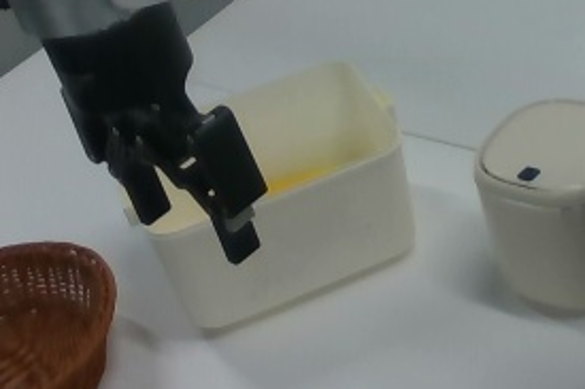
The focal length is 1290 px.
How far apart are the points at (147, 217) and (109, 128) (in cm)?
9.1
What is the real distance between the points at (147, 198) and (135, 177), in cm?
1.8
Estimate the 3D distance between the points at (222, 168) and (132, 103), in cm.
6.1
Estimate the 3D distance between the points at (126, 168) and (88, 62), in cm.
12.3
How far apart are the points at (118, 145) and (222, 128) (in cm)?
8.5
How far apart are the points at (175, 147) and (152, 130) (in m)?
0.02
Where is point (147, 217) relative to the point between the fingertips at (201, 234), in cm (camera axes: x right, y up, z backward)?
-3.7, 0.9, -2.4
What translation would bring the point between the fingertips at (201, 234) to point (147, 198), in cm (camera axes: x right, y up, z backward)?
-3.7, 2.1, -2.1
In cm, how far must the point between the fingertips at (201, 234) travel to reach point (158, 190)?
4.7
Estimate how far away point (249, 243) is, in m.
0.76
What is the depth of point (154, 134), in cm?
73.5
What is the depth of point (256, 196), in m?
0.73
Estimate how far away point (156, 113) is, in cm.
72.1
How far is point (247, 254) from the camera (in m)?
0.76
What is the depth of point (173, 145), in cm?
72.8
